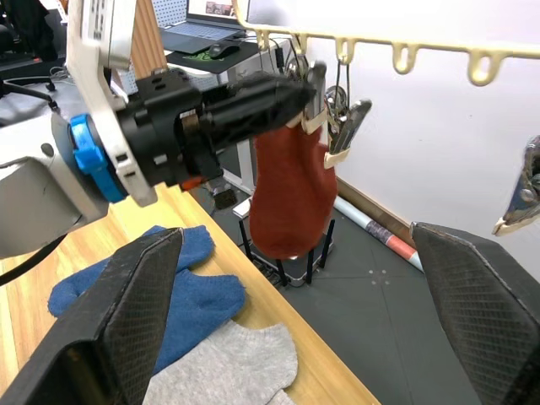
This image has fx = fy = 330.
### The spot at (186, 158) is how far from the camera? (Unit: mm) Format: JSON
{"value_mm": 182}

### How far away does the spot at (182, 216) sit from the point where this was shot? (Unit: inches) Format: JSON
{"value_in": 17.4}

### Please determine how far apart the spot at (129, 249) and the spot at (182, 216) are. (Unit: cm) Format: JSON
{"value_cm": 37.2}

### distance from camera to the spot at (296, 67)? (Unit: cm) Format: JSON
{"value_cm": 19.7}

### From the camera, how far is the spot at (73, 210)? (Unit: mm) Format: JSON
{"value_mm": 172}

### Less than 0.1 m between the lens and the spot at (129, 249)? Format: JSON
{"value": true}

